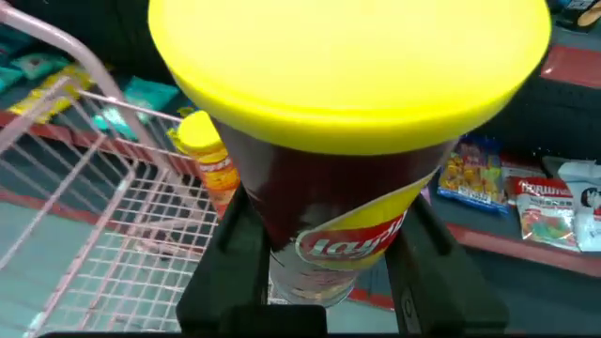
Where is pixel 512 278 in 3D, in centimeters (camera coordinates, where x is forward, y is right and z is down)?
(106.7, 74.1, 35.6)

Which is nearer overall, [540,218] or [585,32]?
[585,32]

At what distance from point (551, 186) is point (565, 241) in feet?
0.434

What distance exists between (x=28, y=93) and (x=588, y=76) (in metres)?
1.196

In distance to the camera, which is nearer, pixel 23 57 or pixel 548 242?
pixel 548 242

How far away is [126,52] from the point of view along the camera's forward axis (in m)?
0.872

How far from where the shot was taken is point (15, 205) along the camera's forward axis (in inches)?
47.24

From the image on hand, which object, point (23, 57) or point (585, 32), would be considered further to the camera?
point (23, 57)

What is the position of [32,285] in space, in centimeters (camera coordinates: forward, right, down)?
(102.3, -89.5, 36.5)

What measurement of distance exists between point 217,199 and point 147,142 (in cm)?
20.5

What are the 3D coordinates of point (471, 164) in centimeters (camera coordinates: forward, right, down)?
(76.1, 42.8, -2.9)

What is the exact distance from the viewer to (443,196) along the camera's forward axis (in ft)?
2.347

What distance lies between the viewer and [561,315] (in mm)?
1011

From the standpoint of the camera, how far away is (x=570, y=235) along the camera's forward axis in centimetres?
68.3

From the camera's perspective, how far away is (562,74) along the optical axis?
377 millimetres

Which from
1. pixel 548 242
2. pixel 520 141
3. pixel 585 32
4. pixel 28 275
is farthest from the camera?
pixel 28 275

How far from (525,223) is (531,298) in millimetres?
525

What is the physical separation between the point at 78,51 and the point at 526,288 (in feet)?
4.533

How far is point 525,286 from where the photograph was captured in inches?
41.49

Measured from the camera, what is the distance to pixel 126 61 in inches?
35.21

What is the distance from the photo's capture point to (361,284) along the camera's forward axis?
3.278 feet

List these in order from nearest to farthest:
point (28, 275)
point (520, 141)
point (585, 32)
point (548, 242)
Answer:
point (585, 32) → point (548, 242) → point (520, 141) → point (28, 275)

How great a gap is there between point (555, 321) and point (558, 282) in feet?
0.494
